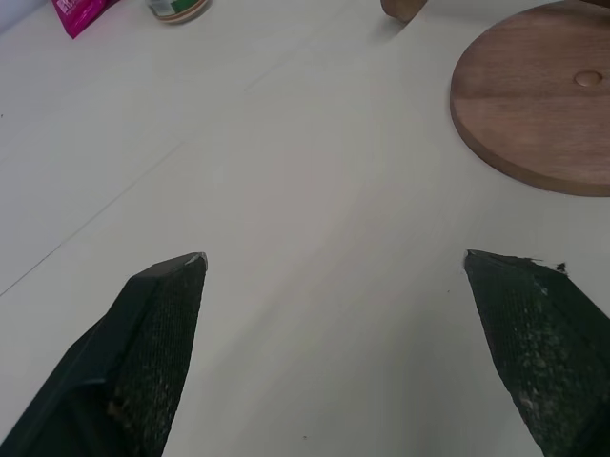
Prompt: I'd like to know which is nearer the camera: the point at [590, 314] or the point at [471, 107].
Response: the point at [590, 314]

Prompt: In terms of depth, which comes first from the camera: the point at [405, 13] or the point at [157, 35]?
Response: the point at [405, 13]

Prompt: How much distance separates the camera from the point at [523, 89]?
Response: 20.3 centimetres

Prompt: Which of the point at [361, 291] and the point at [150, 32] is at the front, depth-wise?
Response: the point at [361, 291]

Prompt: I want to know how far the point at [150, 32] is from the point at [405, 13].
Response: 25.7 centimetres

